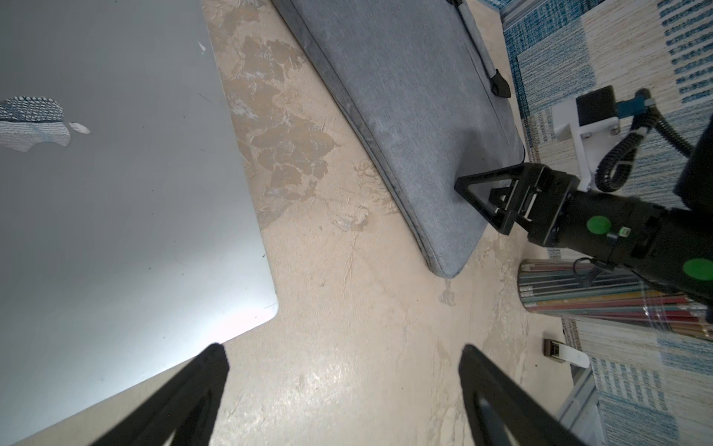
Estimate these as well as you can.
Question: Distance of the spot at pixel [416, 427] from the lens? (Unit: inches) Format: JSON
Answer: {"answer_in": 10.2}

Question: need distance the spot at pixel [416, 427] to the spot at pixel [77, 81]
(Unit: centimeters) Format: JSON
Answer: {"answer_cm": 38.2}

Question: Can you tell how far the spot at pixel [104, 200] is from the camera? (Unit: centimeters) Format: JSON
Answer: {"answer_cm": 14.9}

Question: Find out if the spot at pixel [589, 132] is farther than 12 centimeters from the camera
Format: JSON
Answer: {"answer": true}

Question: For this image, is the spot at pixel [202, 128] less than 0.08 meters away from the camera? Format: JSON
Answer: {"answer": false}

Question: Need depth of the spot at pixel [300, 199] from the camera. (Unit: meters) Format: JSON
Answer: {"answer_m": 0.226}

